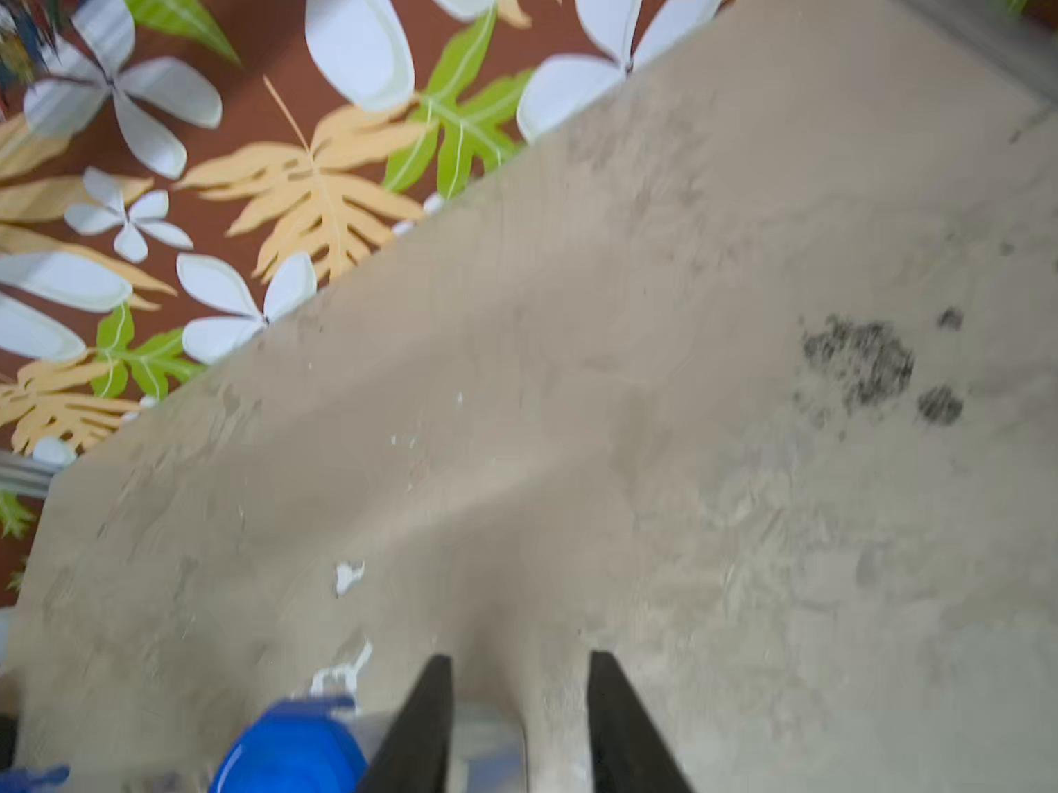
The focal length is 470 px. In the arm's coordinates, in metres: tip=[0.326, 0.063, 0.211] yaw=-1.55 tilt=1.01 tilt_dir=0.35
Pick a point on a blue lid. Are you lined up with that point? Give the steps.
Blue lid: at (294, 767)
Where the gripper would land if it went straight down: (684, 674)
Gap right in the image ≈ -0.119 m
Gap up in the image ≈ -0.030 m
Image right, in the arm's axes = (cos(yaw), sin(yaw)) = (cos(-1.55), sin(-1.55)) = (0.021, -1.000)
Image up, in the arm's axes = (-sin(yaw), cos(yaw)) = (1.000, 0.021)
Move = gap right × image right + gap up × image up = -0.119 × (0.021, -1.000) + (-0.030) × (1.000, 0.021) = (-0.032, 0.118) m
New position = tip + move = (0.326, 0.063) + (-0.032, 0.118) = (0.294, 0.181) m
Distance to move = √((-0.032)² + 0.118²) = 0.122 m
Lined up (within 0.02 m)? 0.122 ≥ 0.02, so no
